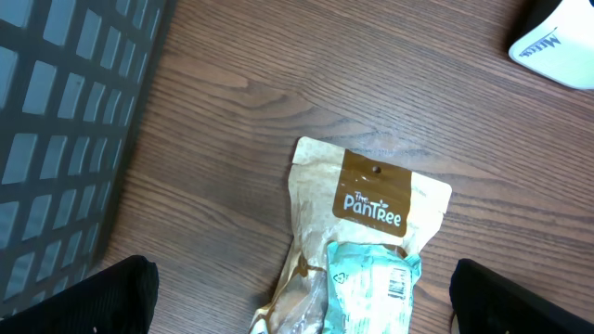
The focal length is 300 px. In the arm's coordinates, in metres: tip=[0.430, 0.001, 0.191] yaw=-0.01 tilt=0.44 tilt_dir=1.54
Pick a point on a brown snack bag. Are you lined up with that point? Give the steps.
Brown snack bag: at (364, 202)
Spot straight below the gripper: (294, 203)
Gap right in the picture ≈ 0.060 m
Gap up in the picture ≈ 0.003 m
Picture right, in the arm's axes = (cos(yaw), sin(yaw)) = (cos(-0.01), sin(-0.01)) = (1.000, -0.010)
Picture up, in the arm's axes = (-sin(yaw), cos(yaw)) = (0.010, 1.000)
Move = gap right × picture right + gap up × picture up = 0.060 × (1.000, -0.010) + 0.003 × (0.010, 1.000) = (0.060, 0.002) m
Target = tip + move = (0.430, 0.001) + (0.060, 0.002) = (0.490, 0.003) m
Distance to move = √(0.060² + 0.002²) = 0.060 m
Lined up (within 0.02 m)? 0.060 ≥ 0.02, so no
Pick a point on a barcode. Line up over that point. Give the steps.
Barcode: at (396, 287)
Spot straight below the gripper: (294, 203)
Gap right in the picture ≈ 0.082 m
Gap up in the picture ≈ -0.061 m
Picture right, in the arm's axes = (cos(yaw), sin(yaw)) = (cos(-0.01), sin(-0.01)) = (1.000, -0.010)
Picture up, in the arm's axes = (-sin(yaw), cos(yaw)) = (0.010, 1.000)
Move = gap right × picture right + gap up × picture up = 0.082 × (1.000, -0.010) + (-0.061) × (0.010, 1.000) = (0.081, -0.062) m
Target = tip + move = (0.430, 0.001) + (0.081, -0.062) = (0.511, -0.061) m
Distance to move = √(0.081² + (-0.062)²) = 0.102 m
Already lined up (within 0.02 m)? 0.102 ≥ 0.02, so no
